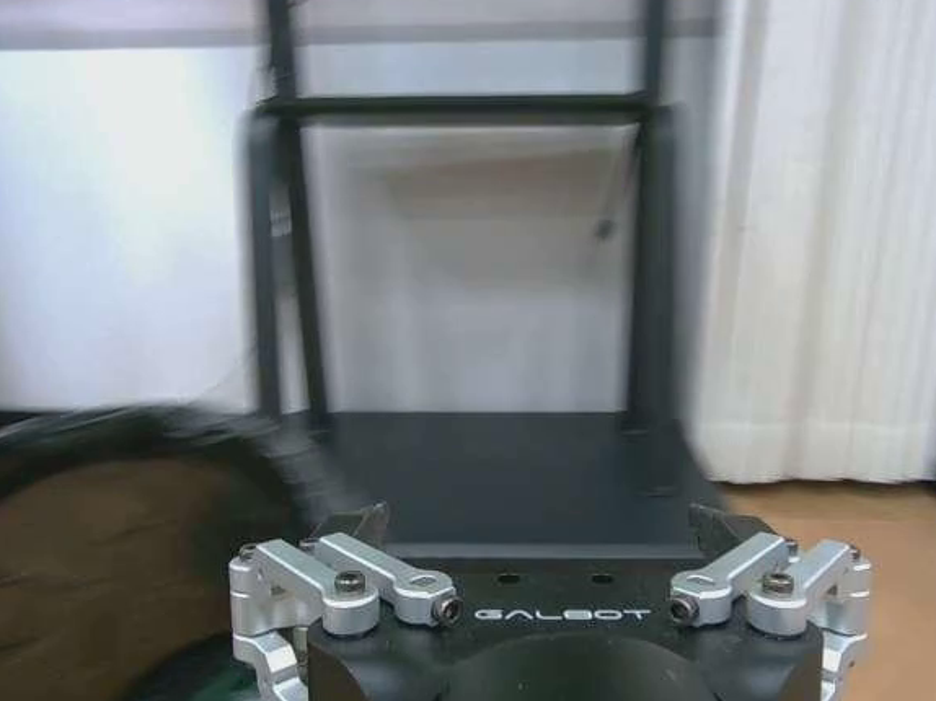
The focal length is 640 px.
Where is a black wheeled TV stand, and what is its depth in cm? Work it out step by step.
Location: (587, 481)
Edge pixels: (253, 274), (674, 256)
Size in the image = sqrt((674 - 253)^2 + (274 - 256)^2) = 421 px
Actual size ≈ 54.4 cm
Depth = focal length * actual size / size in the image = 640 * 54.4 / 421 = 82.7 cm
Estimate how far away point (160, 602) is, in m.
0.331
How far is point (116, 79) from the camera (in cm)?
103.4
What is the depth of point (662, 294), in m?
0.826
